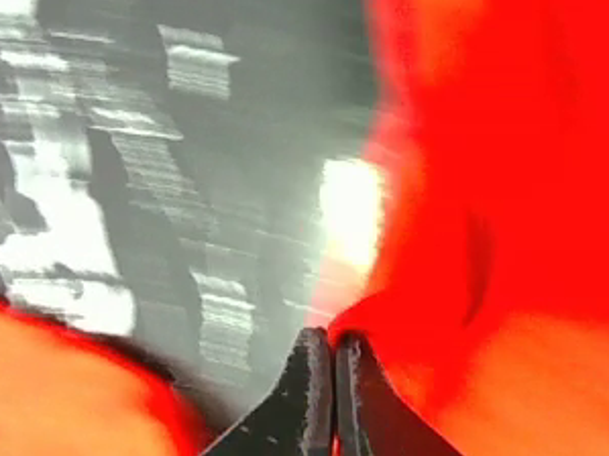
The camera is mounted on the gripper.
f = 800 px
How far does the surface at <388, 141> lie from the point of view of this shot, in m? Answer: Around 0.173 meters.
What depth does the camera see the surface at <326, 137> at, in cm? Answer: 18.4 centimeters, roughly.
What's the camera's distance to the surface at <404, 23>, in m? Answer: Somewhere near 0.161 meters.
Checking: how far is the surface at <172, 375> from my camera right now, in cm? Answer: About 24.9 centimeters from the camera.
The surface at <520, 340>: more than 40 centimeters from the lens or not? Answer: no
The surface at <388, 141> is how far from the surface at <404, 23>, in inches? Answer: About 1.0 inches apart.
